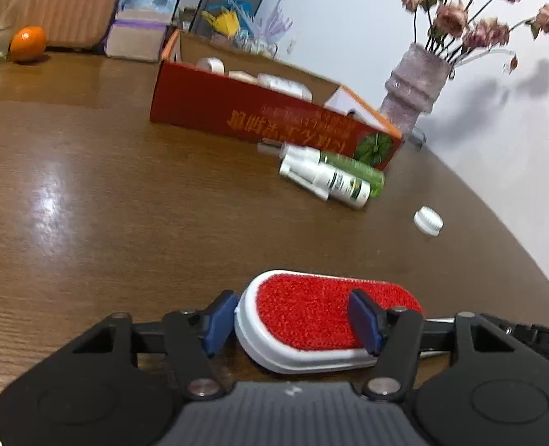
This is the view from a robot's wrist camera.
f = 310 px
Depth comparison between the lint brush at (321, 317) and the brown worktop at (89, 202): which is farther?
The brown worktop is the more distant one.

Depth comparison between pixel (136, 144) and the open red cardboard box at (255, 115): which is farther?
The open red cardboard box at (255, 115) is the more distant one.

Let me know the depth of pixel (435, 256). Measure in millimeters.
Close to 326 mm.

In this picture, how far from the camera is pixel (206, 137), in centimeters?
Roughly 32.5 cm from the viewpoint.

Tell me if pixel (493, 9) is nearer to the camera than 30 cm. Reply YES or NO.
NO.

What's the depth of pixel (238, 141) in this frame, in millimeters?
It's 344 mm away.

